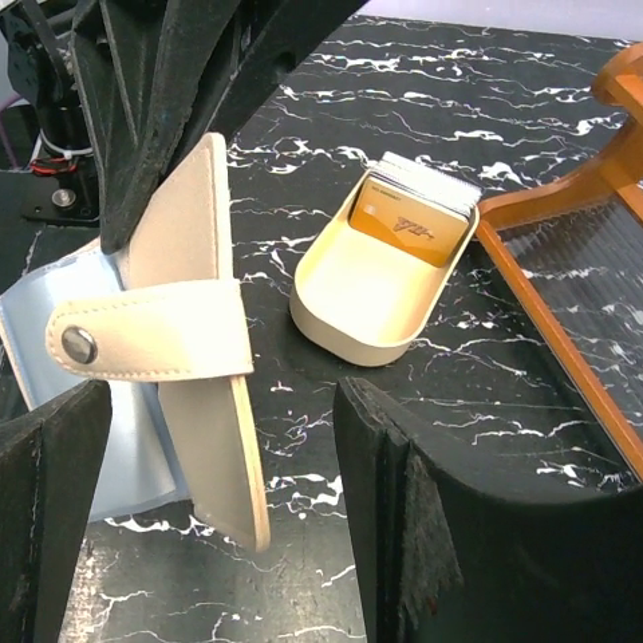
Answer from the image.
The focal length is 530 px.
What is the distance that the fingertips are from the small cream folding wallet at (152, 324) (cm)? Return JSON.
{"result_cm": 4.1}

